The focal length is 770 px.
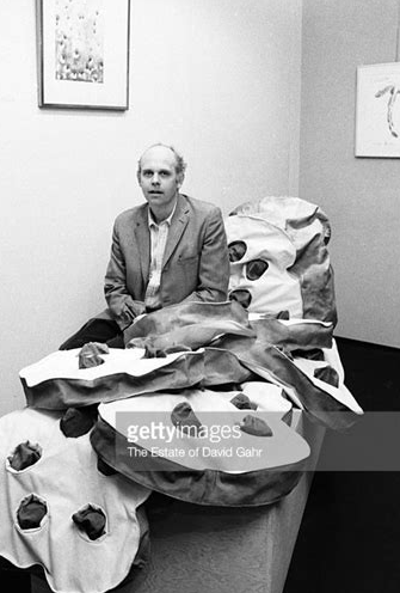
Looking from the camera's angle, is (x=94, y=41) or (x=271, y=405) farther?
(x=94, y=41)

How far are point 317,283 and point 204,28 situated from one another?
1592 millimetres

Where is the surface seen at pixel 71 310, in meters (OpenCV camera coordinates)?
(-0.58, 0.06, 3.46)

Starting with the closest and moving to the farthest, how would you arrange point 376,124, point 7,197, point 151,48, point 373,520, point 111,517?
point 111,517, point 373,520, point 7,197, point 151,48, point 376,124

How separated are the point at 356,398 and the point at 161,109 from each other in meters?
1.70

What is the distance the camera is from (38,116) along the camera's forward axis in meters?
3.17

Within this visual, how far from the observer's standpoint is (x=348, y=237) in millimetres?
4678

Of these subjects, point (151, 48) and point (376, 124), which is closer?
point (151, 48)

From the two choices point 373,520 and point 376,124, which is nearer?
point 373,520

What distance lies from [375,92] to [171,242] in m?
2.07

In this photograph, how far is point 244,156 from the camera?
14.5 feet

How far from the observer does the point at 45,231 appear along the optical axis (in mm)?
3281

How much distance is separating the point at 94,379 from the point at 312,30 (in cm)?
336

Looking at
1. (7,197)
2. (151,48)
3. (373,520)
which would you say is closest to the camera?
(373,520)

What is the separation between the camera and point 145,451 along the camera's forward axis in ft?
6.03

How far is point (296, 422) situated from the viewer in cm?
219

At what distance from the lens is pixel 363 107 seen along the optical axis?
4.48m

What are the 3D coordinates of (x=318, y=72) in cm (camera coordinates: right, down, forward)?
(71, -134, 468)

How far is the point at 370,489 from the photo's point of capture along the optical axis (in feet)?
9.33

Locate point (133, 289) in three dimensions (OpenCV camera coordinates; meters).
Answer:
(-0.26, -0.03, 3.03)

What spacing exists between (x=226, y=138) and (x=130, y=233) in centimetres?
148

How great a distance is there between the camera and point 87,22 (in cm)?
327

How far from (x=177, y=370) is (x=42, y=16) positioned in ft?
5.82
